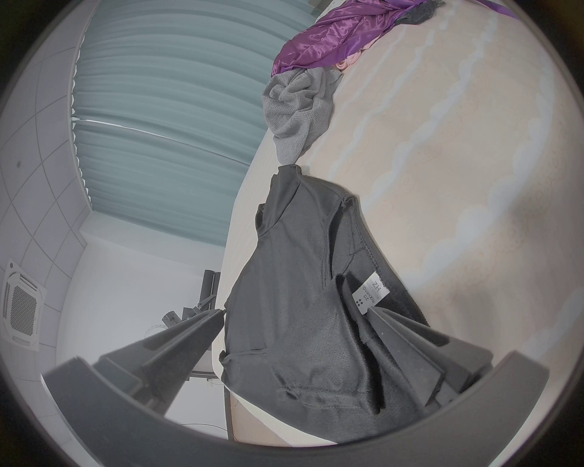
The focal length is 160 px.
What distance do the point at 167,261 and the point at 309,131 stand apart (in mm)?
2677

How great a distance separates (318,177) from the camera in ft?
0.72

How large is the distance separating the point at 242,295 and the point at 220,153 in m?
1.53

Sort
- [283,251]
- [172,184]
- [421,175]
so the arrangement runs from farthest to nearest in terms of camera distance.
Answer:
[172,184] > [283,251] > [421,175]

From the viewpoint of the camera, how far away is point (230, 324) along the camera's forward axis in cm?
44.6

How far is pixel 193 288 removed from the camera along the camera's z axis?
6.846 ft

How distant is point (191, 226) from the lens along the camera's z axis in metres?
2.17

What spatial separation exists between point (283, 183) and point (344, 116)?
0.502ft

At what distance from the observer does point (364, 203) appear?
5.39 inches

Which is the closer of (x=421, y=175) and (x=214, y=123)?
(x=421, y=175)

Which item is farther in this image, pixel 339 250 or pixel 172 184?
pixel 172 184

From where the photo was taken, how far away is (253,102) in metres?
1.08

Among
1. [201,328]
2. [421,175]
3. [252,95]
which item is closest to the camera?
[201,328]

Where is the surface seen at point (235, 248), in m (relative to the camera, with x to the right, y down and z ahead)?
(-0.251, 0.069, 0.683)

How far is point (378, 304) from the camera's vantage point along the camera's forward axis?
0.10 metres

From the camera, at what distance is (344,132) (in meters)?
0.19

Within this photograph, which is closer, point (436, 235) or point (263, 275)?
point (436, 235)

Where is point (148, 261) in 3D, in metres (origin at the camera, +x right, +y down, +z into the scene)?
(-2.140, 0.414, 1.843)

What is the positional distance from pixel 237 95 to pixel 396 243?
1566mm

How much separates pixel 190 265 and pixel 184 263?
104 mm

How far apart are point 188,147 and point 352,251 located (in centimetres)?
179.9

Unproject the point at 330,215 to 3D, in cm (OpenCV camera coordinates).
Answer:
(4.0, -1.9, 15.9)

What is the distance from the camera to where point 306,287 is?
0.570 ft
